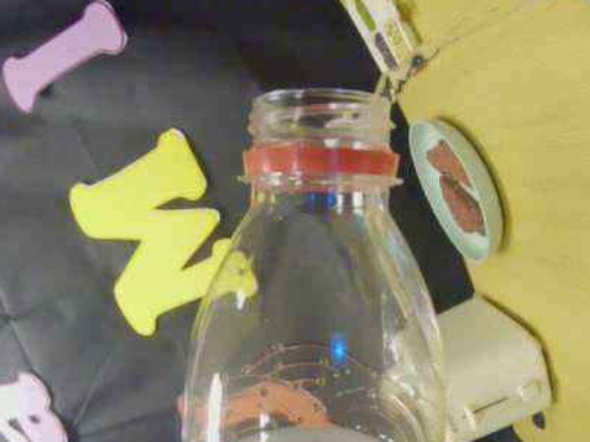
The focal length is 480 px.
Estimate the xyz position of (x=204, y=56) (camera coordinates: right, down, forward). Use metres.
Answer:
(-0.156, -0.342, 0.799)

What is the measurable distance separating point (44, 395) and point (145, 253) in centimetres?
47.1

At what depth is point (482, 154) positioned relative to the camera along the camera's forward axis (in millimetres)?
498

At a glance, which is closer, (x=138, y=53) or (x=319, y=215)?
(x=319, y=215)

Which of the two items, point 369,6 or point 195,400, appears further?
point 369,6

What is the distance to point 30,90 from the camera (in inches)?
32.71

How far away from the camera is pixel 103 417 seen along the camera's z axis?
34.28 inches

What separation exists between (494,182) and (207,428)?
1.607ft

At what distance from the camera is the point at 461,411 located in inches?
18.71

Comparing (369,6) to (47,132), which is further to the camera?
(47,132)

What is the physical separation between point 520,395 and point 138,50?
0.870 m

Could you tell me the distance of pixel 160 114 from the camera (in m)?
0.815

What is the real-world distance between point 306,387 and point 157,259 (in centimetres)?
79.5

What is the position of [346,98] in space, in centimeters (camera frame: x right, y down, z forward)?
(1.0, -2.8, 9.1)

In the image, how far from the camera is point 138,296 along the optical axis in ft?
2.773

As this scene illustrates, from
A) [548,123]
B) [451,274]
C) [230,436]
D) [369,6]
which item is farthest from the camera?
[451,274]

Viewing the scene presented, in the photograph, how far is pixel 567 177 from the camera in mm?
359

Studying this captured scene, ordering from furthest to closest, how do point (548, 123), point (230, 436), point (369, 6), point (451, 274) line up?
point (451, 274)
point (369, 6)
point (548, 123)
point (230, 436)

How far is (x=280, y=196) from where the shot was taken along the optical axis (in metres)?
0.092

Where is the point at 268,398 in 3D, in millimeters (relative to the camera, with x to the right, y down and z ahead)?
(-5, 36, 80)

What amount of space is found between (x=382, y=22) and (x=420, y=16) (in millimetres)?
59

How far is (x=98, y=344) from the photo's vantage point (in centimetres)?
86.8

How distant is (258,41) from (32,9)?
0.515 metres
